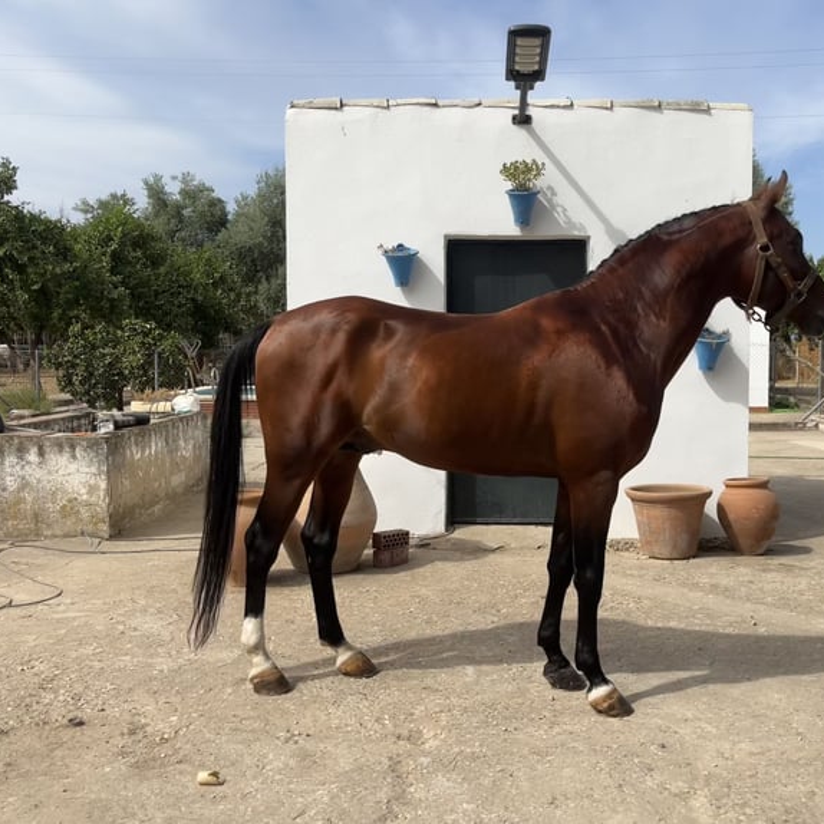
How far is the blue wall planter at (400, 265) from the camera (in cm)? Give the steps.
Edges: (400, 242), (400, 288)
Physical size ≈ 36.8 cm
Apparent size = 288 - 242 = 46 px
Focal length ≈ 810 px
Depth = focal length * physical size / apparent size = 810 * 36.8 / 46 = 648.0 cm
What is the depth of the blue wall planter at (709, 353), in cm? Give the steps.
Edges: (722, 333), (702, 371)
Physical size ≈ 35.2 cm
Apparent size = sqrt((722 - 702)^2 + (371 - 333)^2) = 43 px
Depth = focal length * physical size / apparent size = 810 * 35.2 / 43 = 663.1 cm
